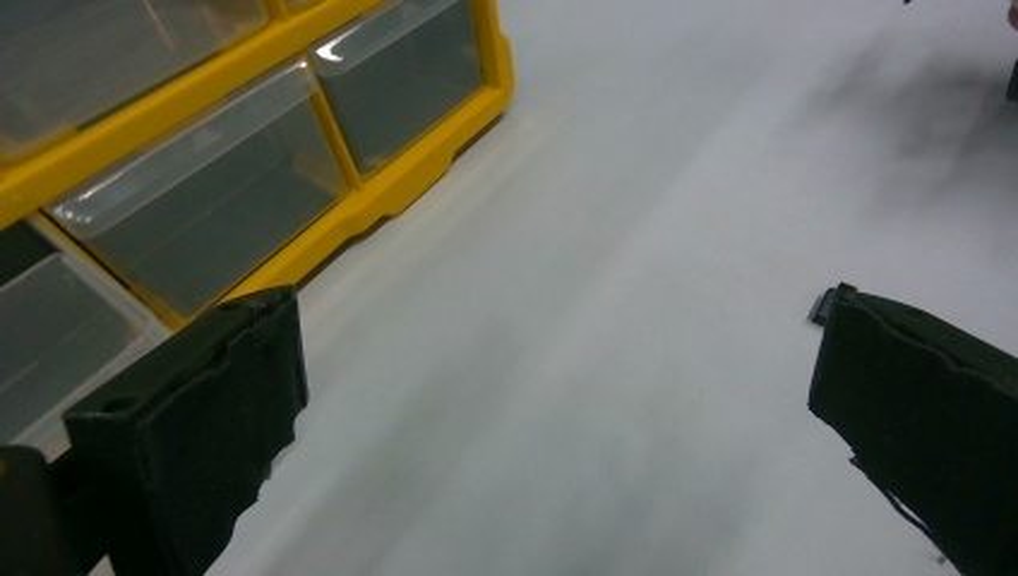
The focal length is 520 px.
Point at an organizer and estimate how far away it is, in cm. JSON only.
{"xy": [200, 207], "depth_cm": 22.8}
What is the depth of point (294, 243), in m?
0.276
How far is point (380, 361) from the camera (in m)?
0.252
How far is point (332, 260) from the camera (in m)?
0.299
